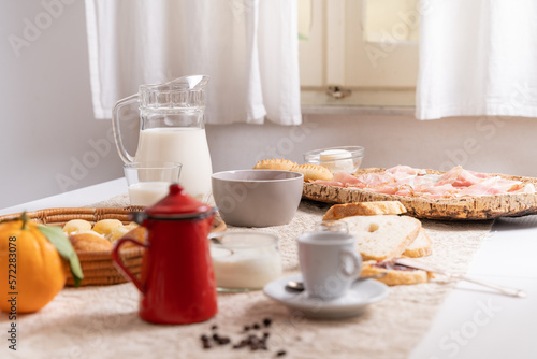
[request] What distance separates the white saucer at pixel (328,306) from the glass of milk at pixel (245,260)? Use feet.
[reply] 0.5
[request] Pick the nearer of the glass of milk at pixel (245,260) and the glass pitcher.
[reply] glass of milk
[request] What is the distance between the glass pitcher at pixel (172,130) and the red enamel coffee pot at pixel (174,260), measured point to point? Use feet.
[reply] 1.9
